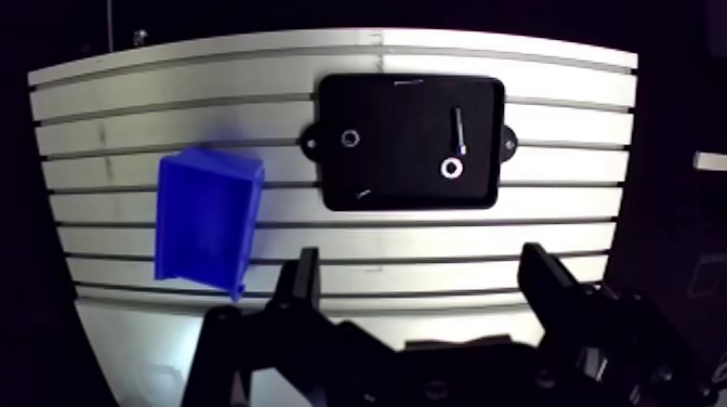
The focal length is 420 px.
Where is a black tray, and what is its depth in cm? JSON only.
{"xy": [401, 162], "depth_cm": 45.5}
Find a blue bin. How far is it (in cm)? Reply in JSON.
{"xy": [206, 222], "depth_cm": 49.1}
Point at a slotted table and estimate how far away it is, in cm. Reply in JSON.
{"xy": [563, 130], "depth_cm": 44.1}
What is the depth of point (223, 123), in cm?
44.9
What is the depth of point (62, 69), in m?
0.42
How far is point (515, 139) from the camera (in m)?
0.44
